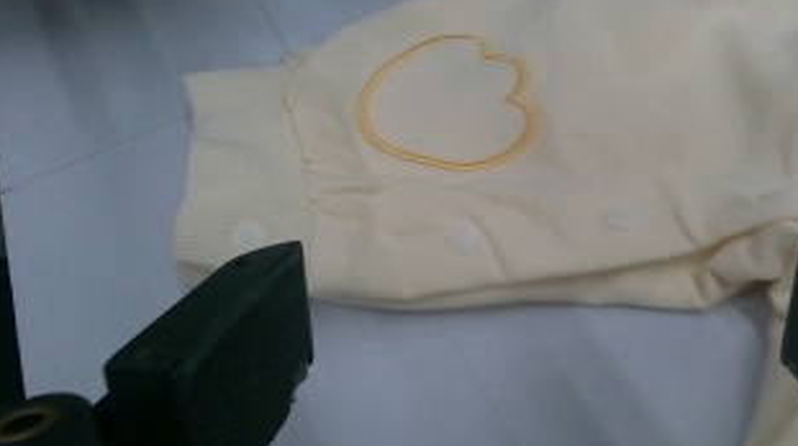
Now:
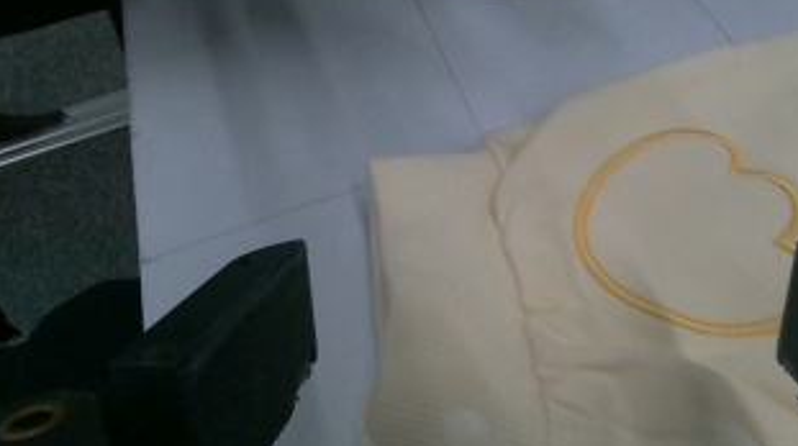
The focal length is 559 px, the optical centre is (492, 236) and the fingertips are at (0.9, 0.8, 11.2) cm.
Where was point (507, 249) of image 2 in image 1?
[293, 123]
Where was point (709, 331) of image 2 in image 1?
[456, 169]
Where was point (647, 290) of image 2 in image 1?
[410, 145]
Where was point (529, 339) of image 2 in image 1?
[305, 177]
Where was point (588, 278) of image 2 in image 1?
[364, 141]
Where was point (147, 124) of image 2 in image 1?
[0, 87]
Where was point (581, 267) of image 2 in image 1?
[359, 135]
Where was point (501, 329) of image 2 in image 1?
[282, 172]
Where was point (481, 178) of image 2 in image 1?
[277, 81]
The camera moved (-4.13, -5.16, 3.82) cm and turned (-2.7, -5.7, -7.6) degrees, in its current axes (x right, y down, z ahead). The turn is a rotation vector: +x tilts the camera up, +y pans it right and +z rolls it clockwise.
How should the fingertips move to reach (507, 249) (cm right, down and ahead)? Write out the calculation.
In image 1: (293, 123)
Lens distortion: small
Without the rotation = (293, 123) rotated by (2.7, 5.7, 7.6) degrees = (370, 78)
Parallax in y = 78 − 249 = -171 px
Pixels from centre = 78 − 236 = -158 px
Depth = (focal length × move down − pixels from centre × move ahead) / parallax = (559 × (-5.16) − (-158) × 3.82) / (-171) = (-2884.44 − (-603.56)) / (-171) = -2280.88 / (-171) = 13.3 cm
Right of the camera = (x − centre x) × depth / focal length = (507 − 492) × 13.3 / 559 = 0.4 cm
Down from the camera = (y − centre y) × depth / focal length = (249 − 236) × 13.3 / 559 = 0.3 cm
Offset = (right, down, depth) − fingertips = (0.4, 0.3, 13.3) − (0.9, 0.8, 11.2) = (-0.5, -0.5, 2.1) cm
Between the fingers? no
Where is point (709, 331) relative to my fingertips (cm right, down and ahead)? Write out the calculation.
In image 1: (456, 169)
Lens distortion: small
Without the rotation = (456, 169) rotated by (2.7, 5.7, 7.6) degrees = (522, 142)
Parallax in y = 142 − 331 = -189 px
Pixels from centre = 142 − 236 = -94 px
Depth = (focal length × move down − pixels from centre × move ahead) / parallax = (559 × (-5.16) − (-94) × 3.82) / (-189) = (-2884.44 − (-359.08)) / (-189) = -2525.36 / (-189) = 13.4 cm
Right of the camera = (x − centre x) × depth / focal length = (709 − 492) × 13.4 / 559 = 5.2 cm
Down from the camera = (y − centre y) × depth / focal length = (331 − 236) × 13.4 / 559 = 2.3 cm
Offset = (right, down, depth) − fingertips = (5.2, 2.3, 13.4) − (0.9, 0.8, 11.2) = (4.3, 1.5, 2.2) cm
Between the fingers? no
